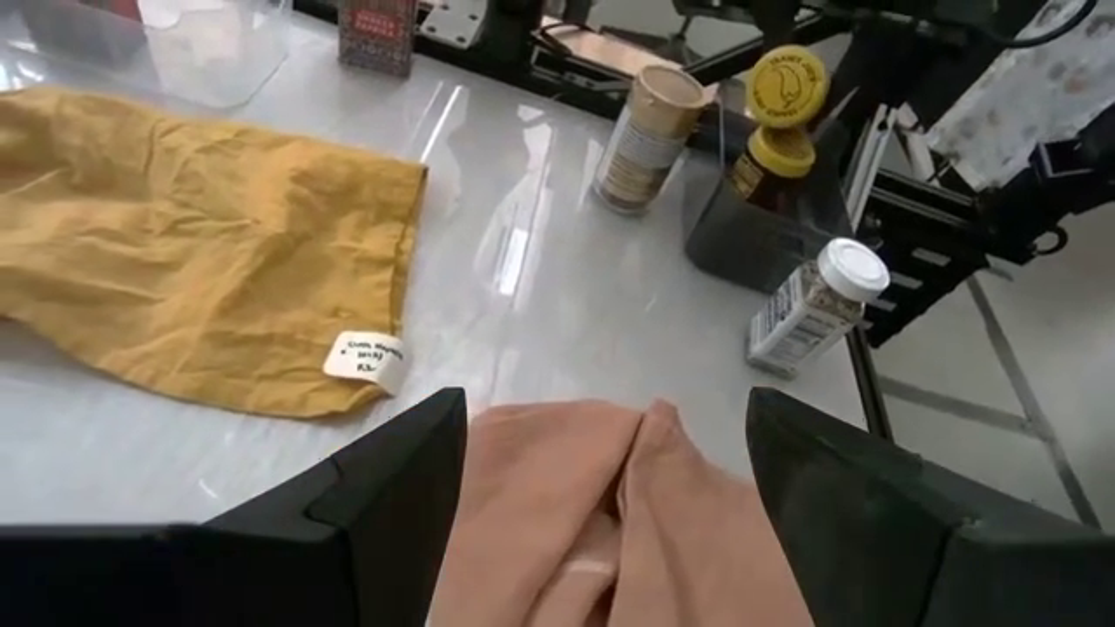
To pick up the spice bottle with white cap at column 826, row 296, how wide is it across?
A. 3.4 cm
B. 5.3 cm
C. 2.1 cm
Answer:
B
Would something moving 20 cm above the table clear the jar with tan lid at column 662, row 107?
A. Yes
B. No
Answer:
A
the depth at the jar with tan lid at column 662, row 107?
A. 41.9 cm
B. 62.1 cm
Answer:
A
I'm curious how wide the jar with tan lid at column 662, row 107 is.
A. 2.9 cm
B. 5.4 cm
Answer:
B
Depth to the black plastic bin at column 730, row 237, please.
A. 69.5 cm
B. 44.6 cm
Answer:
B
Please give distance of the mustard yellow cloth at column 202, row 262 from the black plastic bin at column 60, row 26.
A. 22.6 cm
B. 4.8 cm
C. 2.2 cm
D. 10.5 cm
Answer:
A
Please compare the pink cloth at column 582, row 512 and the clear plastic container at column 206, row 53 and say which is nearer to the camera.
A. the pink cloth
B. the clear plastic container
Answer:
A
